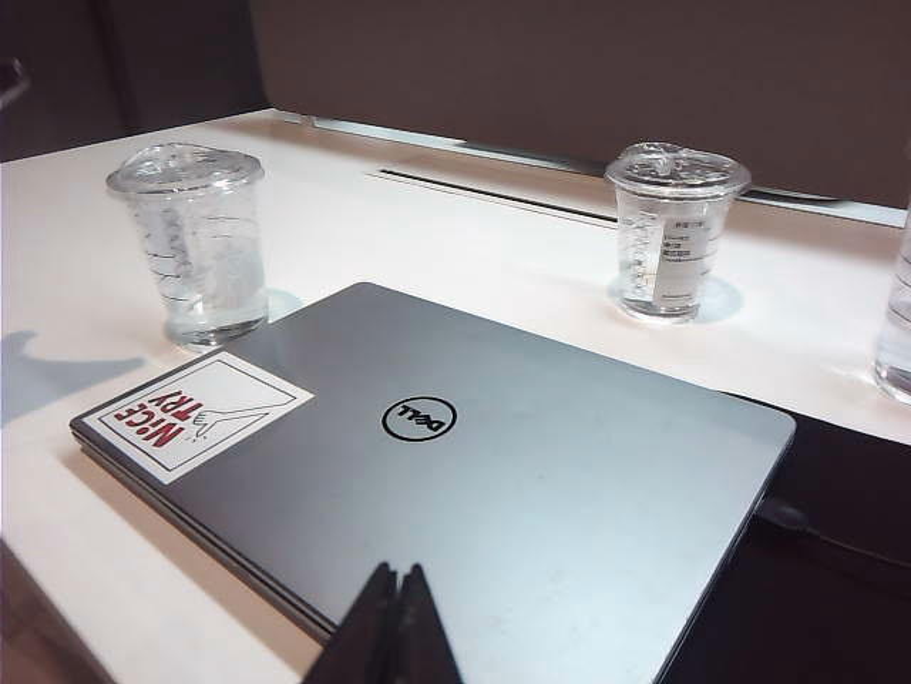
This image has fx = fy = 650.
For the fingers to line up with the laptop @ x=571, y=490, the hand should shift 6 centimetres right.
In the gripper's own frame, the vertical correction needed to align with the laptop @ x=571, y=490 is 13 centimetres down.
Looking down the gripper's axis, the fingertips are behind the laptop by 16 centimetres.
